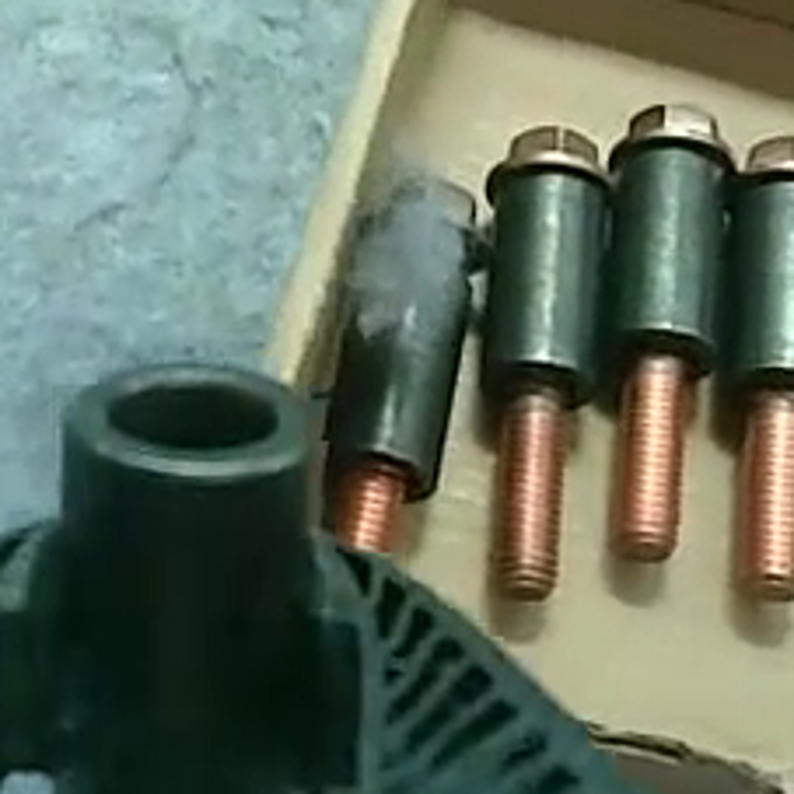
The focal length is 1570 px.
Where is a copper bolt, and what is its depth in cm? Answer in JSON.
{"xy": [778, 421], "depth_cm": 23.8}
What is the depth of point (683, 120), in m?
0.256
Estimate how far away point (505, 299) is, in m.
0.241
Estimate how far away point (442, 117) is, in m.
0.275
